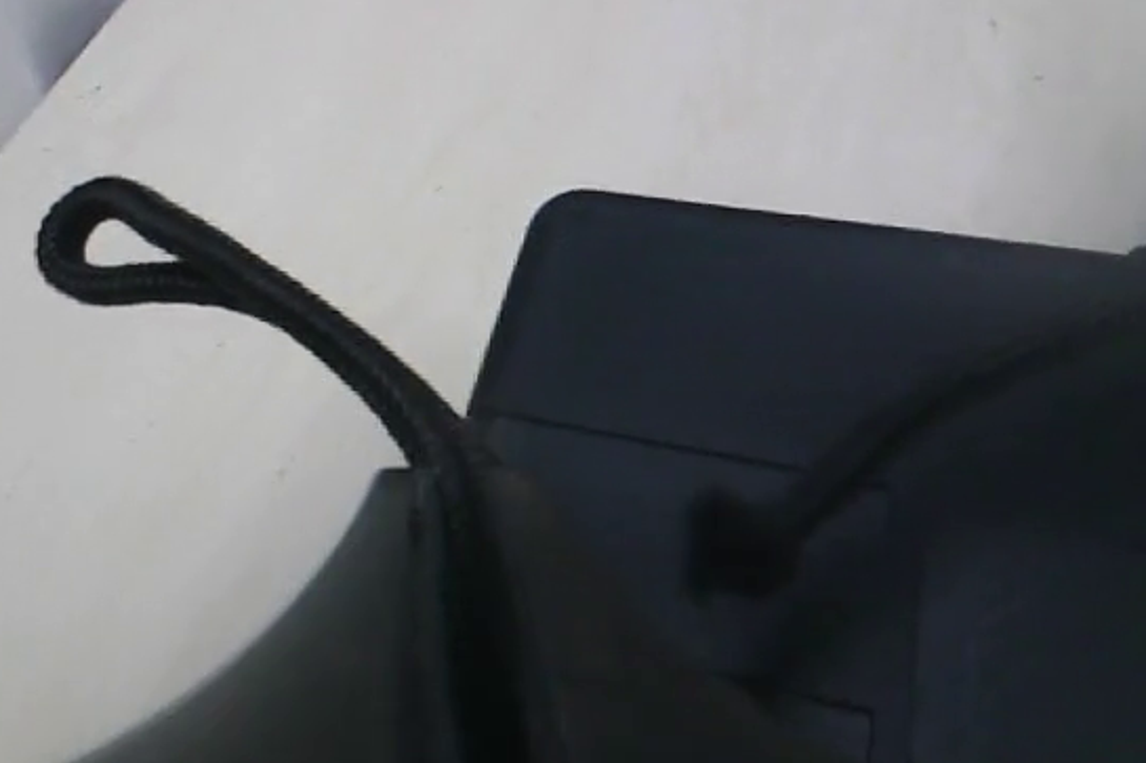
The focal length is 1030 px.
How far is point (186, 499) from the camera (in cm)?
28.3
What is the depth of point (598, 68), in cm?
35.0
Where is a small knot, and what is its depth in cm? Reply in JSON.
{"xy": [747, 555], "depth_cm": 17.7}
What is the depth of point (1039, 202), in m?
0.285
